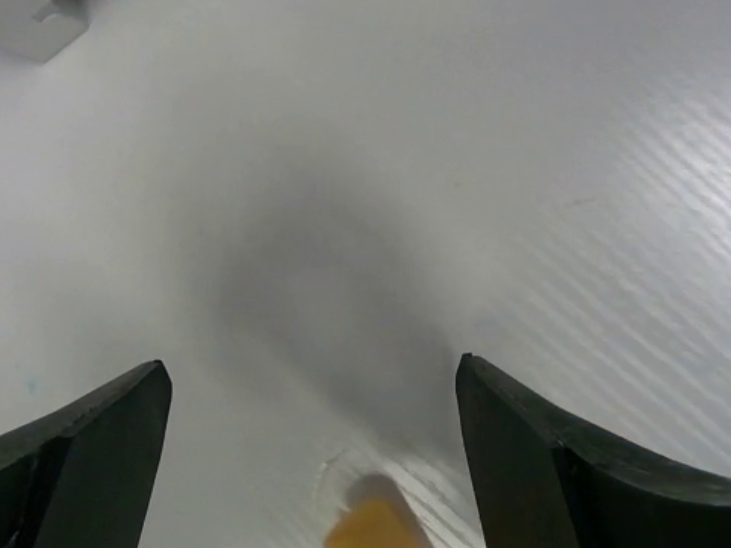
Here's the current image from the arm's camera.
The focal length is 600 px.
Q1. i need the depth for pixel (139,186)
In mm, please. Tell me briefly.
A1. About 176 mm from the camera.

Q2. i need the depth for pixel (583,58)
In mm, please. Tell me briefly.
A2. About 146 mm from the camera.

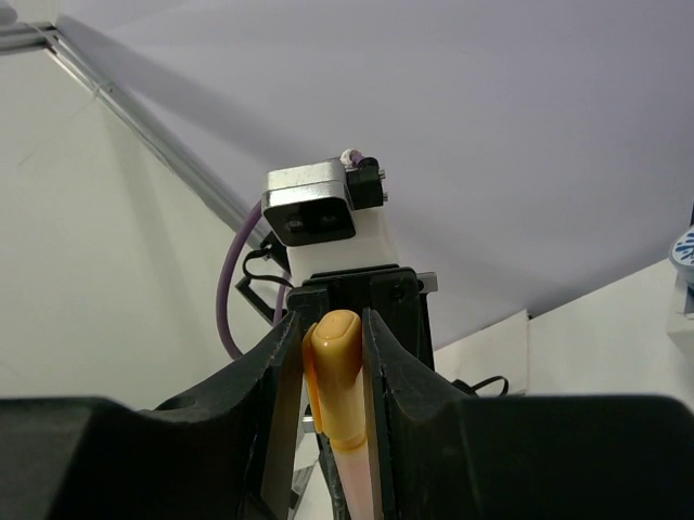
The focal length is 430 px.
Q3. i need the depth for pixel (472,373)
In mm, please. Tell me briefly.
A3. About 724 mm from the camera.

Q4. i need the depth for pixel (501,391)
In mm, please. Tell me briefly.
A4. About 634 mm from the camera.

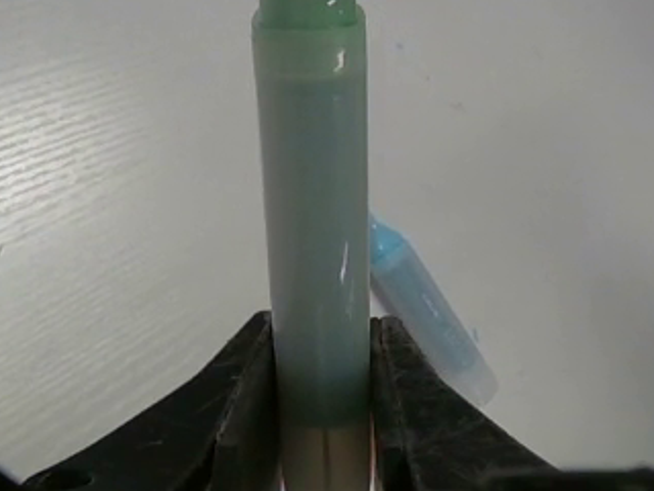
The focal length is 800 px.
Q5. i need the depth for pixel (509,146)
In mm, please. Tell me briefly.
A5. About 433 mm from the camera.

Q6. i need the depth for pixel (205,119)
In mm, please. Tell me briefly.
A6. About 326 mm from the camera.

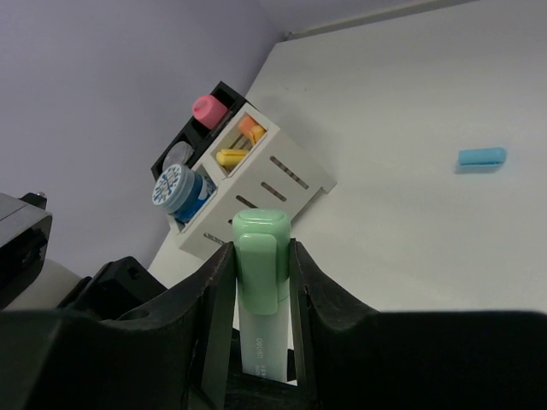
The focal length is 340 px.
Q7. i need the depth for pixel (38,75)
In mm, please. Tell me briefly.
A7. About 523 mm from the camera.

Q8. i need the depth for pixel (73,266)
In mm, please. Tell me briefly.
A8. About 619 mm from the camera.

